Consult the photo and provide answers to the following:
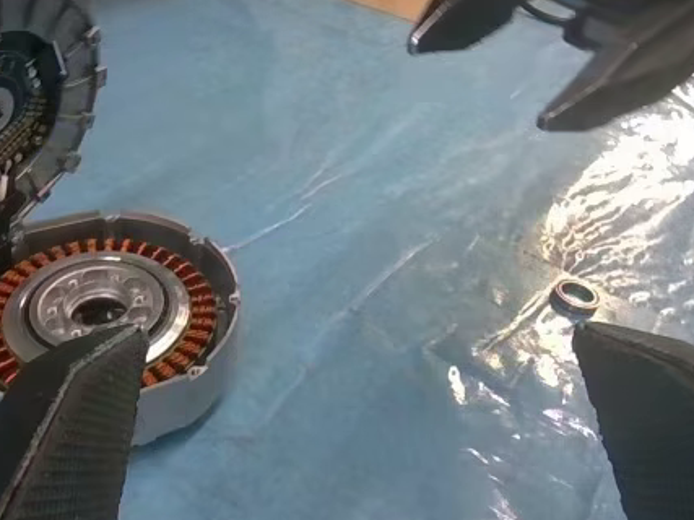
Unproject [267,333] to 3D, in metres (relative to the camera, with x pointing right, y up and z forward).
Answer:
(-0.031, -0.029, 0.248)

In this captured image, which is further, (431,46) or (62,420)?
(431,46)

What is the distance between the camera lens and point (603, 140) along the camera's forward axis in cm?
42.7

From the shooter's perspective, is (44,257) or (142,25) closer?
(44,257)

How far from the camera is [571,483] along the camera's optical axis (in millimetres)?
214

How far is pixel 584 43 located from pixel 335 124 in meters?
0.182

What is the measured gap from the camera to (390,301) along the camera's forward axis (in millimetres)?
274

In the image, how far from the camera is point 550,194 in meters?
0.364

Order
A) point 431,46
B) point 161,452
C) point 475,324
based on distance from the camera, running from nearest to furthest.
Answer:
point 161,452
point 431,46
point 475,324

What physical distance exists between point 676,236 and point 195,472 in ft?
0.917

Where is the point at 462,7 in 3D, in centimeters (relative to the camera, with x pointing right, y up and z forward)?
(3.9, 8.5, 22.1)

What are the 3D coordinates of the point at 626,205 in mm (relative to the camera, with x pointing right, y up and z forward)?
(154, 30, 366)

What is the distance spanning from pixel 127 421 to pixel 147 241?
0.152m

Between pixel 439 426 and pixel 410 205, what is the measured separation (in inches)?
5.57

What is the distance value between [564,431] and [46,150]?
0.694ft

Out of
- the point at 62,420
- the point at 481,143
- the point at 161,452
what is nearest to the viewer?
the point at 62,420

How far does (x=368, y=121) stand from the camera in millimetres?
406

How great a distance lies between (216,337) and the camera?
211 millimetres

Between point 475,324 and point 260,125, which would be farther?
point 260,125

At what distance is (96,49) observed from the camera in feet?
0.709

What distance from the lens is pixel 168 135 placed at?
14.18 inches

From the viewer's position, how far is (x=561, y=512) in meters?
0.205

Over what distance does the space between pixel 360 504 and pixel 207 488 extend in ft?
0.157
